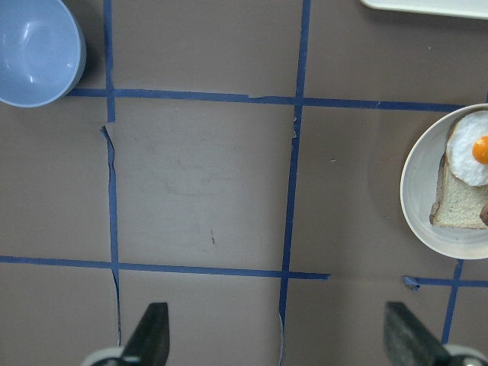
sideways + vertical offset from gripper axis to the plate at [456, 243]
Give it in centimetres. right: 27.3 centimetres, down: 5.7 centimetres
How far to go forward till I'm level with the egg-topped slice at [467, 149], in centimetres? 27.9 centimetres
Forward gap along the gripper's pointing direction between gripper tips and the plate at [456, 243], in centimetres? 31.3 centimetres
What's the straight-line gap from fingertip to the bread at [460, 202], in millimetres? 396 millimetres
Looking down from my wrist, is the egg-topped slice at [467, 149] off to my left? no
